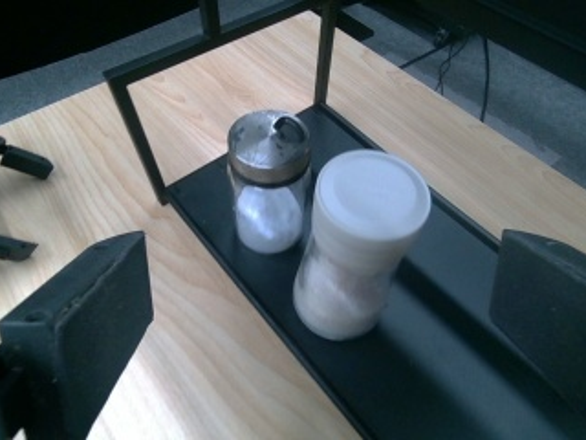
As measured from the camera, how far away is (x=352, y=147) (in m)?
0.404

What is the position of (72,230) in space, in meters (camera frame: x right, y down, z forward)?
(-0.196, 0.009, 0.346)

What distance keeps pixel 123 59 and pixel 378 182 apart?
156.8 centimetres

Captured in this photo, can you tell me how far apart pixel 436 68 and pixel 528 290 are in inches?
69.77

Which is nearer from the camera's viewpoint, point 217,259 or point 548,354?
point 548,354

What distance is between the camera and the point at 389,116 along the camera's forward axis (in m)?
0.451

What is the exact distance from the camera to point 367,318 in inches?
10.09

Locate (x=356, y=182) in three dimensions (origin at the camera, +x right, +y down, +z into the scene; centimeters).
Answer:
(3.1, -1.8, 19.6)

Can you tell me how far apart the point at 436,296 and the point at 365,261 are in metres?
0.146

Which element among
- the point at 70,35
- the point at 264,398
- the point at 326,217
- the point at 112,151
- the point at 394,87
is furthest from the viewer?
the point at 70,35

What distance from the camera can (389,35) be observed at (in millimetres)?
1776

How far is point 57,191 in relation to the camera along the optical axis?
36.9cm

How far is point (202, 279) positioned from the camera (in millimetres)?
325

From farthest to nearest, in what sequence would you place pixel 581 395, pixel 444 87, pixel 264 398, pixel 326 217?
pixel 444 87, pixel 264 398, pixel 326 217, pixel 581 395

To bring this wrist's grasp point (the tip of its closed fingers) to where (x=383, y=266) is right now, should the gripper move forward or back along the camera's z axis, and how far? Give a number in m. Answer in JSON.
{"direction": "forward", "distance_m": 0.089}

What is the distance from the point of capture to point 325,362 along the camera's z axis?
280 mm

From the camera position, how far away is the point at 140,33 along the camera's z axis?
61.88 inches

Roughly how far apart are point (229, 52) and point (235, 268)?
319 mm

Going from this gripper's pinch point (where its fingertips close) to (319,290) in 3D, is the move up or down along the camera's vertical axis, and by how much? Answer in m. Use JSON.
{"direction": "down", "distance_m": 0.034}

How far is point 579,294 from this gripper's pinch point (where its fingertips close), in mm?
61

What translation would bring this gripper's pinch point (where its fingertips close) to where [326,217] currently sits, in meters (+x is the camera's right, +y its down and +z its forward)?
(0.010, -0.010, 0.075)

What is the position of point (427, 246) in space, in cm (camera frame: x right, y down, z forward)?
(11.3, 2.3, 33.9)

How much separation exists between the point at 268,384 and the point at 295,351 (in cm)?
3.1

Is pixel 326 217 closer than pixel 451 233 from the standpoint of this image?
Yes

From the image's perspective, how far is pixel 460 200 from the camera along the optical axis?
386mm

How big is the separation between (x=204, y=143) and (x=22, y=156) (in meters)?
0.166
